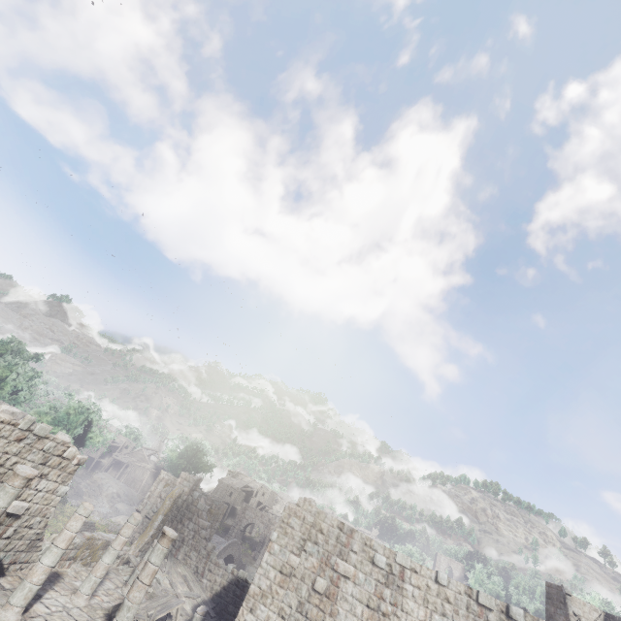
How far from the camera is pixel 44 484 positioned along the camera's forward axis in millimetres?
12445

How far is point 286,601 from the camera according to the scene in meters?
11.6

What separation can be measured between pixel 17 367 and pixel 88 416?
987 cm

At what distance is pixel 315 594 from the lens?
1166 cm

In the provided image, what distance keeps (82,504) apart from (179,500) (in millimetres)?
12459

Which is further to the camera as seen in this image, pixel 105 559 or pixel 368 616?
pixel 105 559

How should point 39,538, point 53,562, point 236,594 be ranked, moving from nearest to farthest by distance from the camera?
point 53,562 < point 39,538 < point 236,594

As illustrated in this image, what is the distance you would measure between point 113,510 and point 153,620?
164 feet

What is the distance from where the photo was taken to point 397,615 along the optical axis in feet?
36.7

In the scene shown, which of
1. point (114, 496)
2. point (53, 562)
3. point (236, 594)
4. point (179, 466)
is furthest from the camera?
point (179, 466)

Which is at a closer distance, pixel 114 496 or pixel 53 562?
pixel 53 562

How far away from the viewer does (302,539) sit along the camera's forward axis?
12352 mm

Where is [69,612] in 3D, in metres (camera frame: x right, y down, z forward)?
(-9.15, 11.47, 11.78)

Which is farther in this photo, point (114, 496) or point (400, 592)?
point (114, 496)

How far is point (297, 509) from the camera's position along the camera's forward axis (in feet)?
42.5

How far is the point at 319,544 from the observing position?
12523 mm

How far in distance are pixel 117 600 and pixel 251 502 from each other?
60.0 metres

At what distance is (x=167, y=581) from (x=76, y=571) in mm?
5259

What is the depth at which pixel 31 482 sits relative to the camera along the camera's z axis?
39.2ft

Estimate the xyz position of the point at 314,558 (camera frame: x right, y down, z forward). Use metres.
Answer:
(0.17, 9.81, 12.29)

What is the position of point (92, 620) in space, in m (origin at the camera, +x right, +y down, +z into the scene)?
(-8.50, 12.09, 12.11)

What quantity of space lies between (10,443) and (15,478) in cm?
286

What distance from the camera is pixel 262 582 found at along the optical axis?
11719 millimetres
